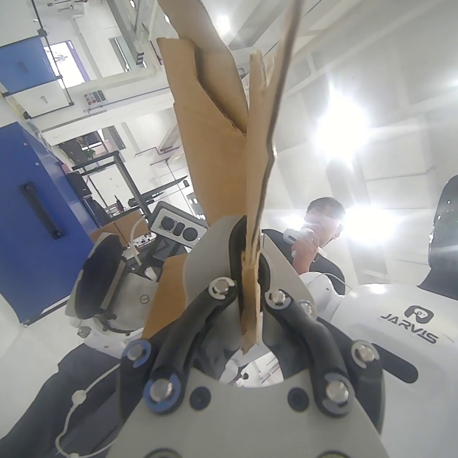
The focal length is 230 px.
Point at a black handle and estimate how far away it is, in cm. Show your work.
Location: (28, 189)
Endpoints: (24, 183), (59, 238)
Size in pixels = √((59 - 24)² + (238 - 183)²) = 65 px
True size ≈ 13.9 cm
Distance from the camera = focal length · true size / size in pixels = 230 · 13.9 / 65 = 49.2 cm
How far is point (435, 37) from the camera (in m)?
3.223
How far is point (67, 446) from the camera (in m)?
0.594
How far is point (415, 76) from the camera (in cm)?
367.8
